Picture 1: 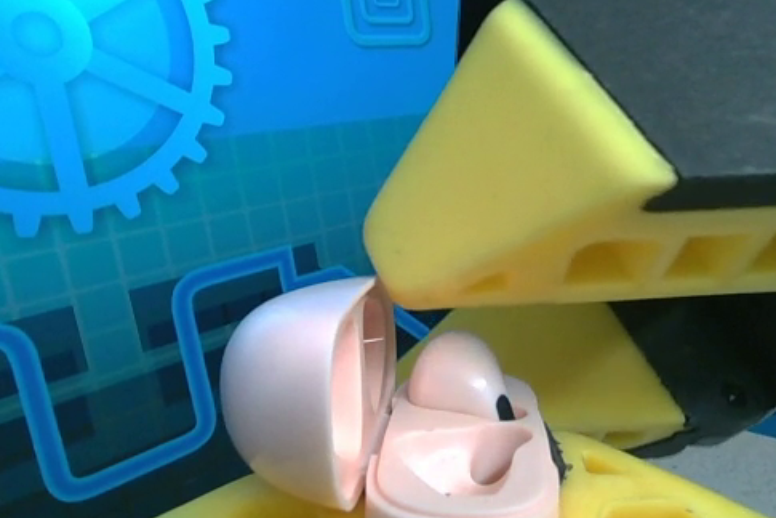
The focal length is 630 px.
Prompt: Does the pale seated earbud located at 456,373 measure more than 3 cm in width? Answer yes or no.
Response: No

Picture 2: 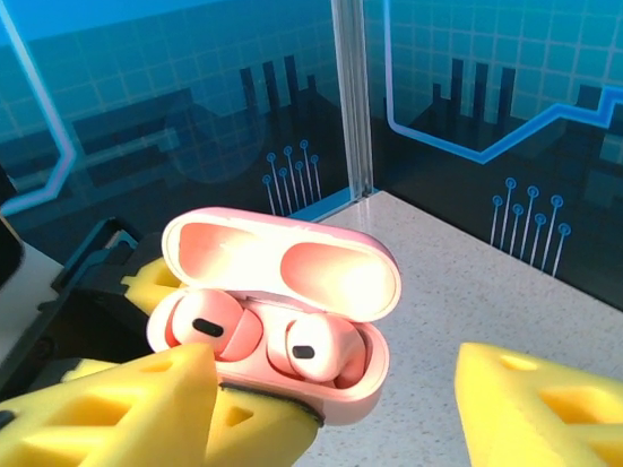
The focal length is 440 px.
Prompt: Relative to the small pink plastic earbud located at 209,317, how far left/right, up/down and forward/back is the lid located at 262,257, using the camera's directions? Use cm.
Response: Right by 1.1 cm, up by 1.3 cm and forward by 0.9 cm

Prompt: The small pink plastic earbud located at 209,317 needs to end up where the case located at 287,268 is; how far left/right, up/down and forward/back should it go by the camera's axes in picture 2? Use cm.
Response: Right by 1.7 cm, up by 1.0 cm and forward by 0.7 cm

